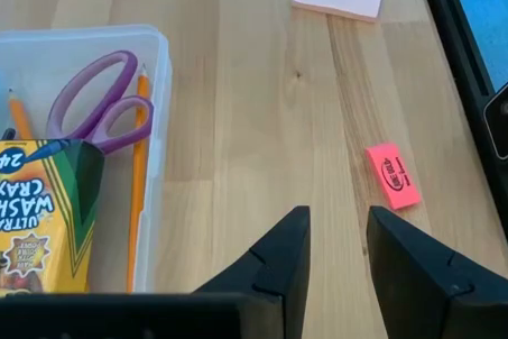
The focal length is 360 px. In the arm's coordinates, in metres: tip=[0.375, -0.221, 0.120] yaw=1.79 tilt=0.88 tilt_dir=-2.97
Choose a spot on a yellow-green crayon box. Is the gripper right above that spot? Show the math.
Yellow-green crayon box: pixel (5, 218)
Going straight down, the gripper lands at: (311, 299)
Gap right in the image ≈ -0.159 m
Gap up in the image ≈ 0.030 m
Image right, in the arm's axes = (cos(yaw), sin(yaw)) = (cos(1.79), sin(1.79)) = (-0.217, 0.976)
Image up, in the arm's axes = (-sin(yaw), cos(yaw)) = (-0.976, -0.217)
Move = gap right × image right + gap up × image up = -0.159 × (-0.217, 0.976) + 0.030 × (-0.976, -0.217) = (0.005, -0.162) m
New position = tip + move = (0.375, -0.221) + (0.005, -0.162) = (0.380, -0.383) m
Distance to move = √(0.005² + (-0.162)²) = 0.162 m
Lined up (within 0.02 m)? 0.162 ≥ 0.02, so no
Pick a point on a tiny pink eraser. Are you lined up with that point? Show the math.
Tiny pink eraser: pixel (393, 176)
Going straight down, the gripper lands at: (311, 299)
Gap right in the image ≈ 0.055 m
Gap up in the image ≈ 0.077 m
Image right, in the arm's axes = (cos(yaw), sin(yaw)) = (cos(1.79), sin(1.79)) = (-0.217, 0.976)
Image up, in the arm's axes = (-sin(yaw), cos(yaw)) = (-0.976, -0.217)
Move = gap right × image right + gap up × image up = 0.055 × (-0.217, 0.976) + 0.077 × (-0.976, -0.217) = (-0.087, 0.037) m
New position = tip + move = (0.375, -0.221) + (-0.087, 0.037) = (0.288, -0.184) m
Distance to move = √((-0.087)² + 0.037²) = 0.095 m
Lined up (within 0.02 m)? 0.095 ≥ 0.02, so no
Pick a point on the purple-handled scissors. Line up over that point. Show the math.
Purple-handled scissors: pixel (94, 101)
Going straight down, the gripper lands at: (311, 299)
Gap right in the image ≈ -0.159 m
Gap up in the image ≈ 0.135 m
Image right, in the arm's axes = (cos(yaw), sin(yaw)) = (cos(1.79), sin(1.79)) = (-0.217, 0.976)
Image up, in the arm's axes = (-sin(yaw), cos(yaw)) = (-0.976, -0.217)
Move = gap right × image right + gap up × image up = -0.159 × (-0.217, 0.976) + 0.135 × (-0.976, -0.217) = (-0.097, -0.184) m
New position = tip + move = (0.375, -0.221) + (-0.097, -0.184) = (0.278, -0.405) m
Distance to move = √((-0.097)² + (-0.184)²) = 0.208 m
Already lined up (within 0.02 m)? 0.208 ≥ 0.02, so no
